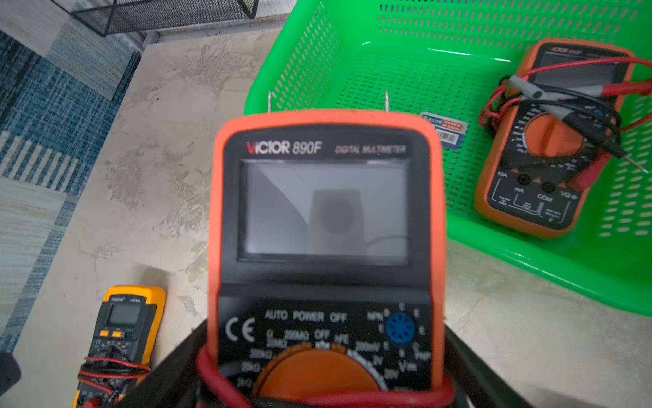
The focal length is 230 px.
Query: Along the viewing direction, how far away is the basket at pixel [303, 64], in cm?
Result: 28.4
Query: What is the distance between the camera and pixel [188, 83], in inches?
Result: 17.5
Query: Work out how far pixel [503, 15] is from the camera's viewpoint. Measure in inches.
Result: 9.5
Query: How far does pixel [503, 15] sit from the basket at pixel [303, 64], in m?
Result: 0.221
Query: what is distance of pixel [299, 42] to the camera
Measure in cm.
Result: 26.7
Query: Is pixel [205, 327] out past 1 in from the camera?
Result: Yes.
